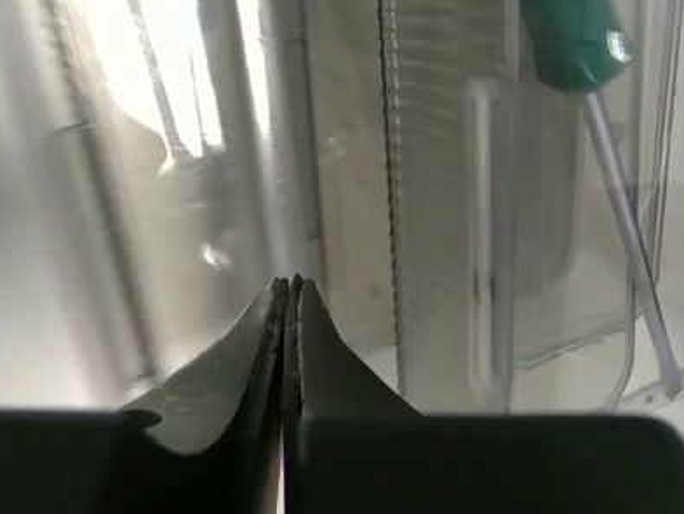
The 3D distance between the wrench at pixel x=249, y=14 and the spot at pixel x=13, y=81 comes to 9.3 cm.
The distance between the camera and the wrench at pixel x=249, y=14 comes out to 26.6 cm.
Along the camera's viewing axis, the spot at pixel x=77, y=9 is 23.8 cm out.
The depth at the spot at pixel x=13, y=81 is 23.7 cm.
For the spot at pixel x=63, y=101 versus the spot at pixel x=326, y=101, the deeper object is the spot at pixel x=326, y=101.
The distance between the lens and the spot at pixel x=495, y=56 is 14.0 cm.
Seen from the camera, the spot at pixel x=185, y=103 lies at a depth of 26.7 cm.
The distance from the camera to the spot at pixel x=75, y=375 is 28.4 cm.
